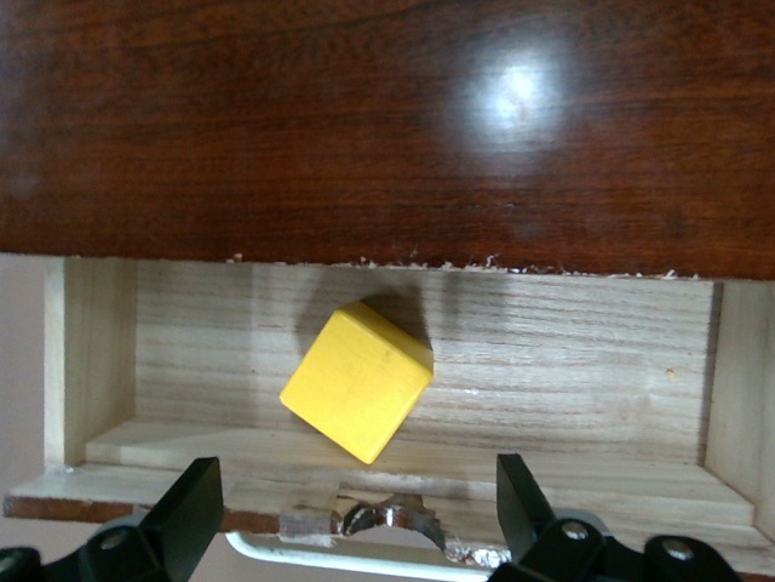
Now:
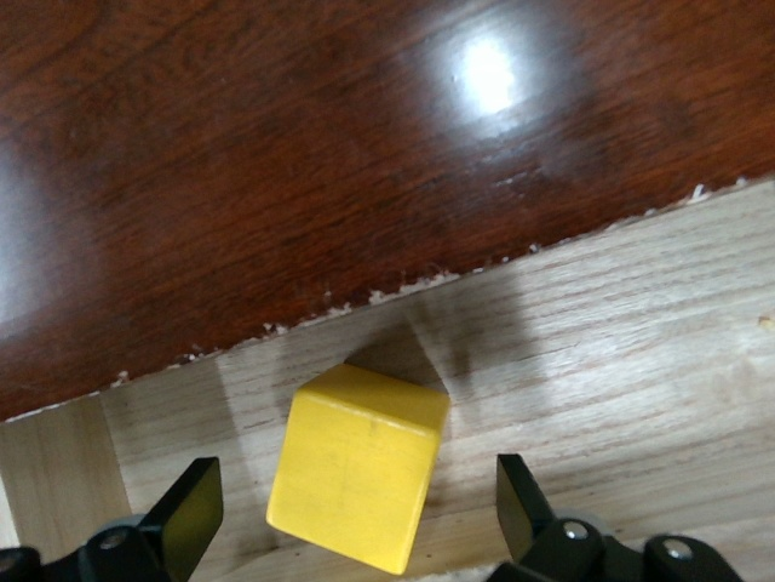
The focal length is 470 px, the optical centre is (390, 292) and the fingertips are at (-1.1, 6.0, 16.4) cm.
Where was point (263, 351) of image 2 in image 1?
[296, 269]
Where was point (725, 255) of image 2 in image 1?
[663, 318]
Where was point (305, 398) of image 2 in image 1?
[341, 317]
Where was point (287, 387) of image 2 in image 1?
[306, 305]
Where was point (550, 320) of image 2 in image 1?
[527, 322]
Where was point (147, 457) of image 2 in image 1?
[163, 323]
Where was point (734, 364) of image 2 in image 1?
[639, 395]
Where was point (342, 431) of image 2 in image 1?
[363, 350]
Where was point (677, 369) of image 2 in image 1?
[601, 386]
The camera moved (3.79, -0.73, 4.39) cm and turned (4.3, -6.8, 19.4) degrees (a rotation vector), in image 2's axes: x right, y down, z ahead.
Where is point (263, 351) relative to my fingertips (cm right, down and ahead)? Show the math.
In image 1: (296, 269)
Lens distortion: small
Without the rotation = (296, 269) rotated by (-4.3, 6.8, -19.4) degrees = (355, 327)
Shift in x = 355 − 263 = 92 px
Pixels from centre = 355 − 390 = -35 px
Depth = (focal length × move right − pixels from centre × move ahead) / shift = (470 × 3.79 − (-35) × 4.39) / 92 = (1781.3 − (-153.65)) / 92 = 1934.95 / 92 = 21.0 cm
Right of the camera = (x − centre x) × depth / focal length = (263 − 390) × 21.0 / 470 = -5.7 cm
Down from the camera = (y − centre y) × depth / focal length = (351 − 292) × 21.0 / 470 = 2.6 cm
From the fingertips = (right, down, depth) − fingertips = (-5.7, 2.6, 21.0) − (-1.1, 6.0, 16.4) = (-4.6, -3.4, 4.6) cm
Between the fingers? no
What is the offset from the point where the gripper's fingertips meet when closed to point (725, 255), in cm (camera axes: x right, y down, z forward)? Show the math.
In image 1: (663, 318)
Lens distortion: small, but the parallax is too slight for a reliable depth
Depth by eye ≈ 17.0 cm
Right of the camera ≈ 12.3 cm
Down from the camera ≈ -1.4 cm
From the fingertips = (right, down, depth) − fingertips = (12.3, -1.4, 17.0) − (-1.1, 6.0, 16.4) = (13.4, -7.4, 0.6) cm
Between the fingers? no
